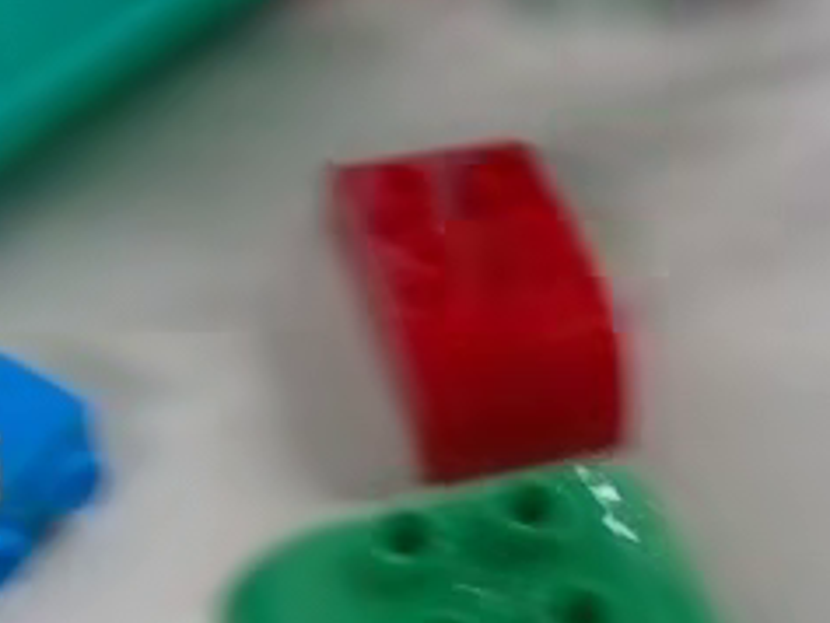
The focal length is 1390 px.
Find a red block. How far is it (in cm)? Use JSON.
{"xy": [460, 239], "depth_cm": 20.7}
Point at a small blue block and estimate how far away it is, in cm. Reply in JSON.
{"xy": [26, 425], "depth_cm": 18.9}
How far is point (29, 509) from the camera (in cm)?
18.6
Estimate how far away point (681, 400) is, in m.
0.202
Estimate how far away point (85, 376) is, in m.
0.211
